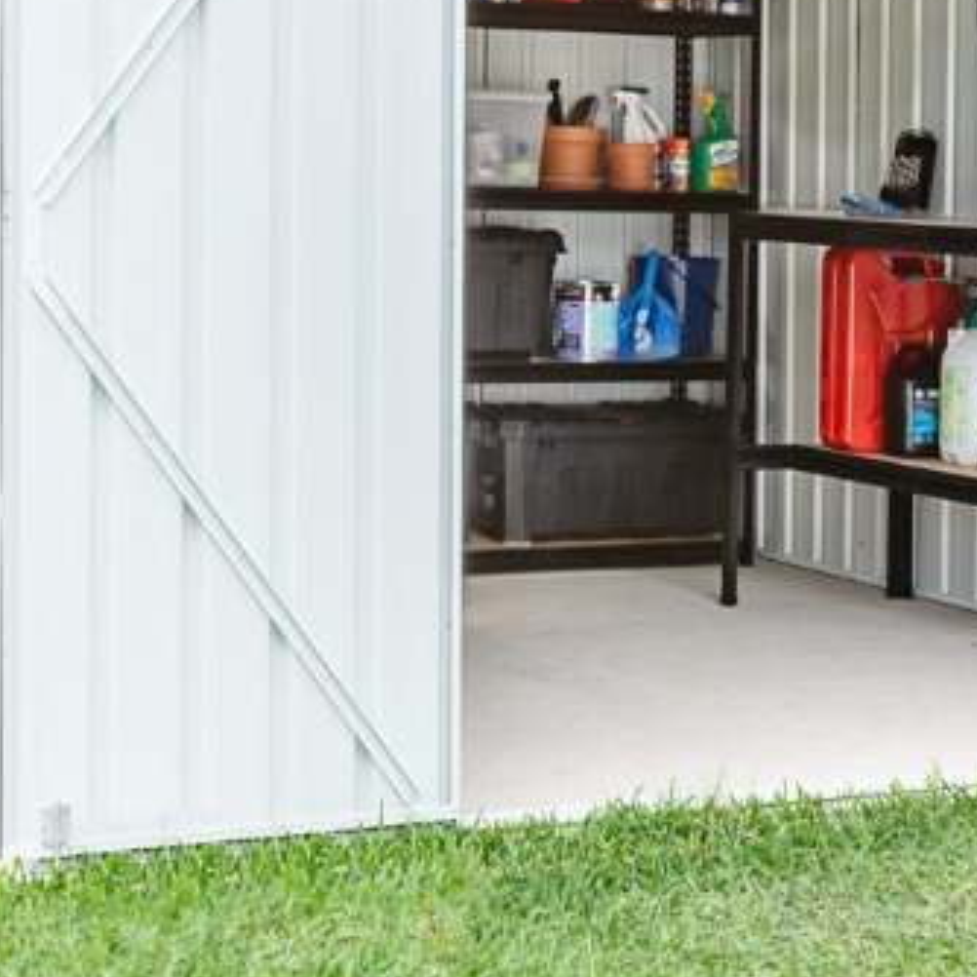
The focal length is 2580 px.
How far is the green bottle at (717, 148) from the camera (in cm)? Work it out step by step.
Edges: (717, 90), (717, 192)
Real span ≈ 31.3 cm
Span in the image = 192 - 90 = 102 px
Distance from the camera = focal length · real span / span in the image = 2580 · 31.3 / 102 = 791.7 cm
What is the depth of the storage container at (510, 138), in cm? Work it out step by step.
Edges: (507, 90), (507, 185)
Real span ≈ 28.9 cm
Span in the image = 185 - 90 = 95 px
Distance from the camera = focal length · real span / span in the image = 2580 · 28.9 / 95 = 784.9 cm
